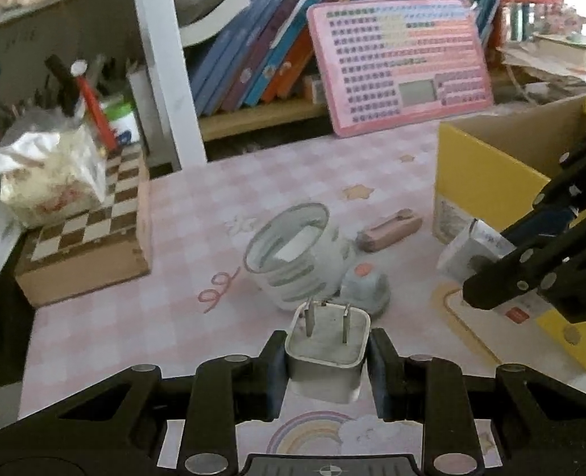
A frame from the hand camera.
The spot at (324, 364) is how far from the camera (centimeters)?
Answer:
It's 12.9 cm away.
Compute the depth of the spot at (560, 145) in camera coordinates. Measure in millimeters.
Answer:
Around 419 mm.
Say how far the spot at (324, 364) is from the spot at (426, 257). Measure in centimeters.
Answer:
Roughly 28.3 cm.
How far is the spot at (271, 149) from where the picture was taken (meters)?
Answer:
About 0.635 m from the camera.
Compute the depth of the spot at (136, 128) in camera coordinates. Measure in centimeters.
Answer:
The spot at (136, 128) sits about 63.5 cm away.
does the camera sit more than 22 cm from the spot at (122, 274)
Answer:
Yes.
